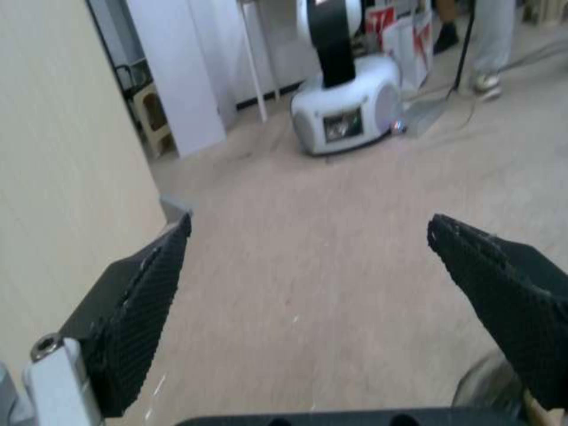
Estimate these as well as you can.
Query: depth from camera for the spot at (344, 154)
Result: 49.6 inches.
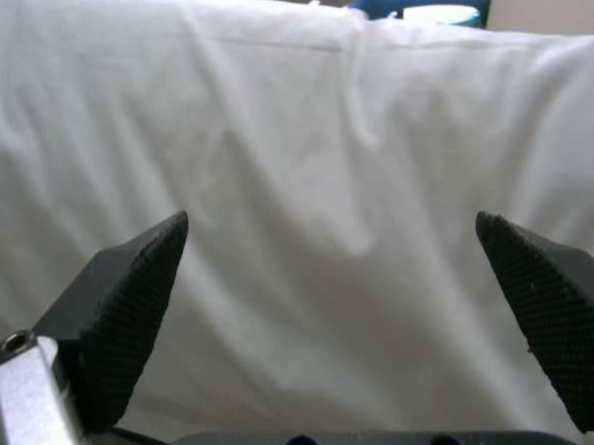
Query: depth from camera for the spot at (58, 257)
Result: 10.0 inches.
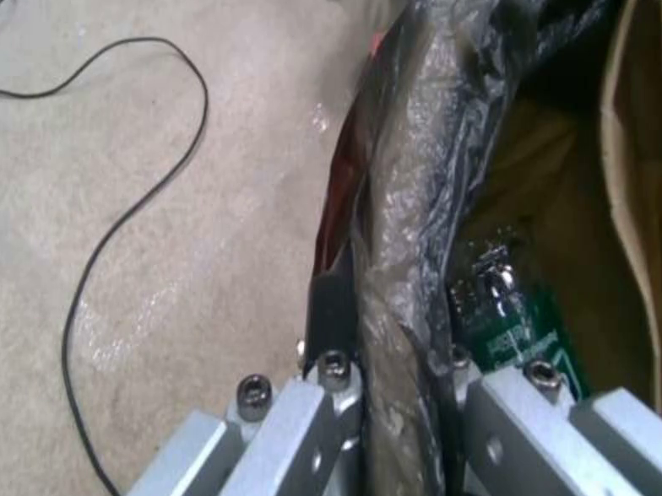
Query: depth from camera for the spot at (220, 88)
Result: 32.4 inches.
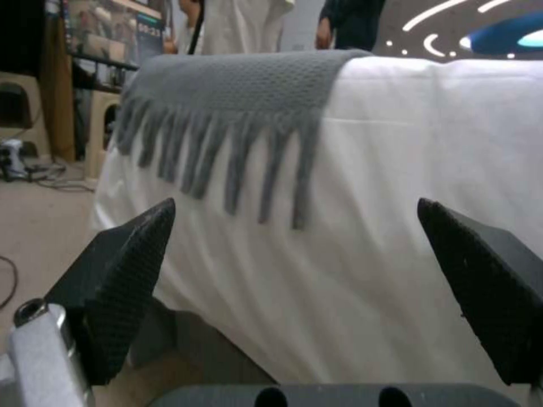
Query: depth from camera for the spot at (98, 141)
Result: 67.3 inches.
